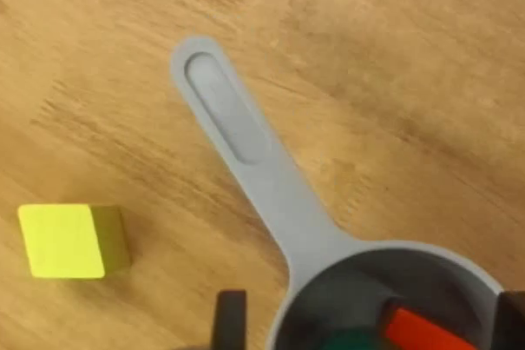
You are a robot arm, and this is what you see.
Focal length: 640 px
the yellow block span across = 3.8 cm.
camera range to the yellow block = 23.9 cm.
